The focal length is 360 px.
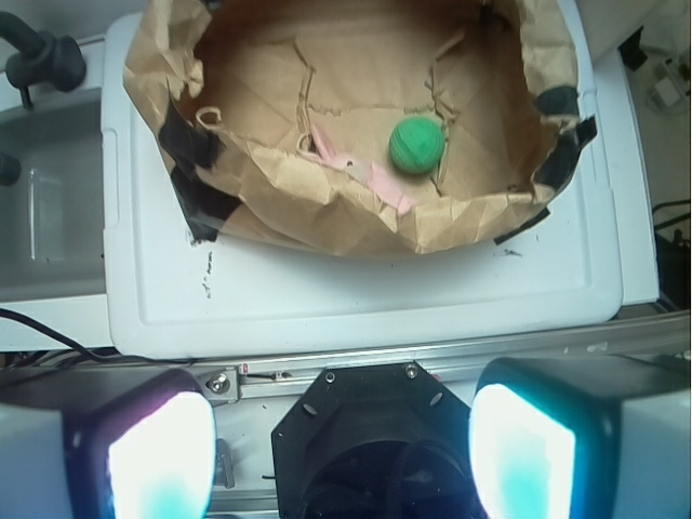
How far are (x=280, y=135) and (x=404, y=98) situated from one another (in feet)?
0.344

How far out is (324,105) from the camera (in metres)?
0.286

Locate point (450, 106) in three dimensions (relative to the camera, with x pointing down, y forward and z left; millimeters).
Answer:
(-127, 281, -97)

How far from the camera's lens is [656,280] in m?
0.266

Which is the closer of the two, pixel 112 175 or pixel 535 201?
pixel 535 201

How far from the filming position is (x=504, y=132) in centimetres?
27.9

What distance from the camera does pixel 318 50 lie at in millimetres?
285

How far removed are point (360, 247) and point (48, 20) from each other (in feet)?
1.131

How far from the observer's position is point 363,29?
282 mm

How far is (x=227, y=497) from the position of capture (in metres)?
0.275

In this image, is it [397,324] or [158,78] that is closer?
[158,78]

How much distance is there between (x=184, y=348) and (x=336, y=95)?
0.779 feet

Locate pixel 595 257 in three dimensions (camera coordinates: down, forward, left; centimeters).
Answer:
(-0.5, 27.0, -21.1)

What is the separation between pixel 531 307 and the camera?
0.888 feet

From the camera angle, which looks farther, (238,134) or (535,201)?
(238,134)

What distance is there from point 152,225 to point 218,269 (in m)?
0.067

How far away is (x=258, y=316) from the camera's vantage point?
28.0cm

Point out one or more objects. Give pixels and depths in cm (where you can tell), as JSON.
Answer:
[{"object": "paper nest", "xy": [325, 216], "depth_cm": 18.8}, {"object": "green ball", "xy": [418, 146], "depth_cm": 25.6}, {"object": "pink bunny", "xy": [378, 184]}]
